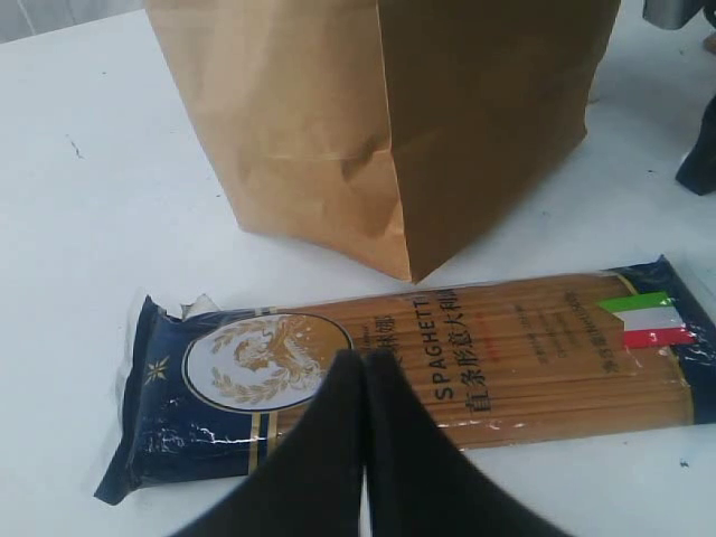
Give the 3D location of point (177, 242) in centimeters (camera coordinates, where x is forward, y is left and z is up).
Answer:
(35.2, 11.4, 0.1)

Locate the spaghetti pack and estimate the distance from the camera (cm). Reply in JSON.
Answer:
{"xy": [448, 358], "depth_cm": 25.2}

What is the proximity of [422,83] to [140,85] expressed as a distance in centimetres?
37.7

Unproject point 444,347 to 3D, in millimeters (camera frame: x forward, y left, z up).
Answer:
(256, -41, -48)

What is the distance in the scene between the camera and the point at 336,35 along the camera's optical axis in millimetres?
208

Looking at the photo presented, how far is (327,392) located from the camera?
9.6 centimetres

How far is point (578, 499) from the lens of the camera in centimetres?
22.6

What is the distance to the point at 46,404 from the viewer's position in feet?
0.879

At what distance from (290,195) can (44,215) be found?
19.4 centimetres

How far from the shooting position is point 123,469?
8.95 inches

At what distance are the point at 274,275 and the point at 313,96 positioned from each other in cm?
12.7

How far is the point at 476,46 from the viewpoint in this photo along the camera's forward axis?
0.775 ft

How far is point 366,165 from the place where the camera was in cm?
24.2

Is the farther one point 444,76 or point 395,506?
point 444,76

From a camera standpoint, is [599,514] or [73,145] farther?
[73,145]

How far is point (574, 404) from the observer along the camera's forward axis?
241mm

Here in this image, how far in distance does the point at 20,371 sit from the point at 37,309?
43mm

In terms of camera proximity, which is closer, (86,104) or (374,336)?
(374,336)
